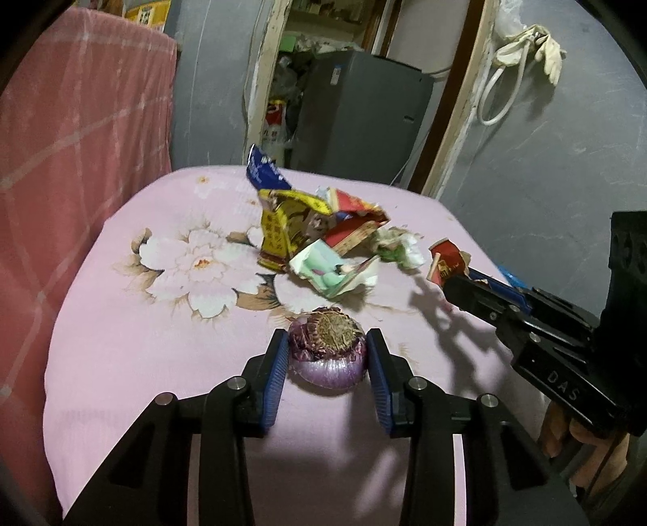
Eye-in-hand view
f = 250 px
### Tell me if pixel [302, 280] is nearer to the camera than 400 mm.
Yes.

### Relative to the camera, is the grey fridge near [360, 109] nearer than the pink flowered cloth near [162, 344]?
No.

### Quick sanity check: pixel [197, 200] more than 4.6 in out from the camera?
Yes.

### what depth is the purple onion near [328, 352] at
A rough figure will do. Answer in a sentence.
The purple onion near [328, 352] lies at roughly 11 cm from the camera.

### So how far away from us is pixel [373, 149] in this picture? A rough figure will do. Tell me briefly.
Measured from the camera, pixel [373, 149] is 109 cm away.

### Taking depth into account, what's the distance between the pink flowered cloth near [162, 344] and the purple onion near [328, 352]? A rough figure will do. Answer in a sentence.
A string stretched from the pink flowered cloth near [162, 344] to the purple onion near [328, 352] would measure 10 cm.

